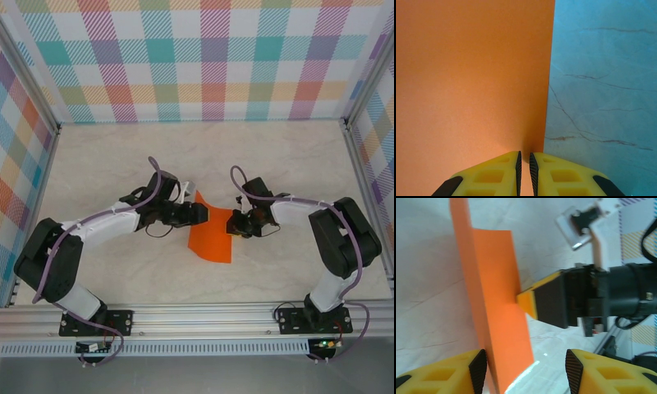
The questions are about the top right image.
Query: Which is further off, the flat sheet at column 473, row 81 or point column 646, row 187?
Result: the flat sheet at column 473, row 81
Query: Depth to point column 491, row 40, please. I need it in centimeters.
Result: 7.2 cm
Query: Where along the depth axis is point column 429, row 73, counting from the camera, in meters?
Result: 0.096 m
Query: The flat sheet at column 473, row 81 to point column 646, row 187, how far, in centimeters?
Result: 9.0 cm
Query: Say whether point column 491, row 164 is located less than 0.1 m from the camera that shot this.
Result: yes
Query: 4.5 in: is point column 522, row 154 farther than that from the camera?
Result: no
